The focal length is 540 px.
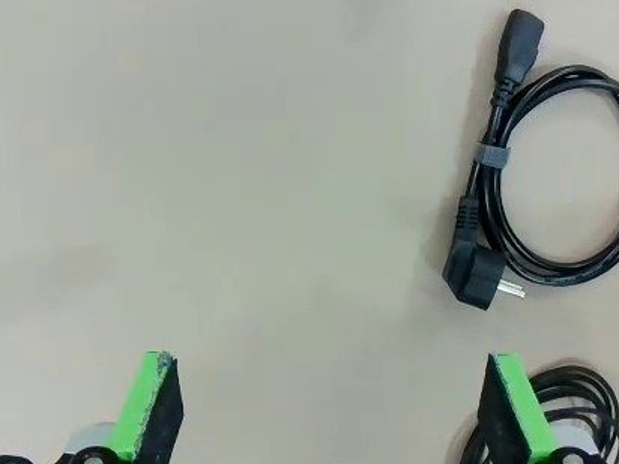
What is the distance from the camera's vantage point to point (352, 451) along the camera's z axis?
1.219 ft

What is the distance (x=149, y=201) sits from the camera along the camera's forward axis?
30.3 cm

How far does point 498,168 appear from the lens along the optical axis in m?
0.31

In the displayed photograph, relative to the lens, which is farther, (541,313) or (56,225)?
(541,313)

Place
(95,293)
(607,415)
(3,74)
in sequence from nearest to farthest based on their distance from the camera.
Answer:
1. (3,74)
2. (95,293)
3. (607,415)

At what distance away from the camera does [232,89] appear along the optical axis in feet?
0.96

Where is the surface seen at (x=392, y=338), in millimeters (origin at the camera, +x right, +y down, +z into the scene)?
(55, 70, 349)

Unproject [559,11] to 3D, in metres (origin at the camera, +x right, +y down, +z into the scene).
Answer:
(0.160, -0.142, 0.304)

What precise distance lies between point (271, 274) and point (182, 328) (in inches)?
2.56

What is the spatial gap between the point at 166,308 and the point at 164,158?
0.09 meters

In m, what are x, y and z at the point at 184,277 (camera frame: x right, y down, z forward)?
(-0.075, 0.027, 0.318)

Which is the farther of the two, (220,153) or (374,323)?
(374,323)

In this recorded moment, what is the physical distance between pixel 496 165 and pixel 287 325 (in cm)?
16.0

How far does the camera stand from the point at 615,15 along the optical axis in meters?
0.31

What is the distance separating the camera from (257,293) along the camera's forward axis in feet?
1.07

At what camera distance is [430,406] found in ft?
1.21

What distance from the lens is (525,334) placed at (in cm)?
36.6

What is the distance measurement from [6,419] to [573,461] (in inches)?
14.45

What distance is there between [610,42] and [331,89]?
7.81 inches

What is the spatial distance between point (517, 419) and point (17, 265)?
29.7 centimetres

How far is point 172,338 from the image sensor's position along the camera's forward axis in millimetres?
328

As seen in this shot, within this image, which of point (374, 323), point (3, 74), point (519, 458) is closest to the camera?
point (519, 458)

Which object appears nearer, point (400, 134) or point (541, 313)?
point (400, 134)
